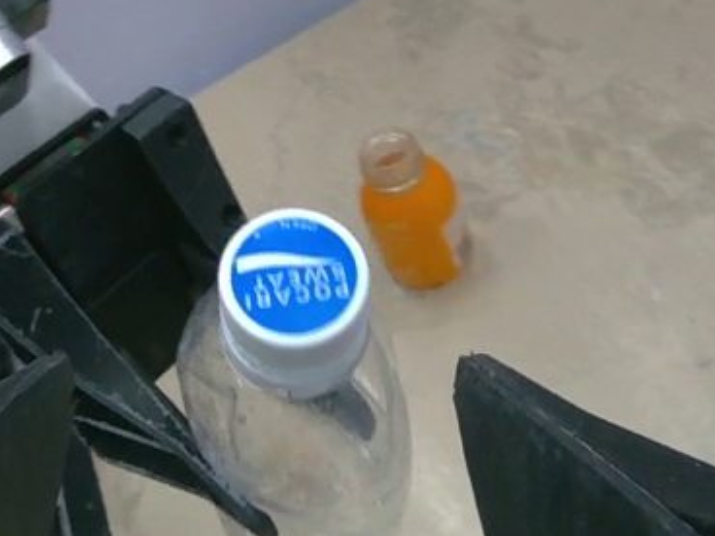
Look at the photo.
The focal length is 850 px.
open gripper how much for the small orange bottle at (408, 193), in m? 0.059m
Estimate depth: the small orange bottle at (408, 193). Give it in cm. 52.6cm
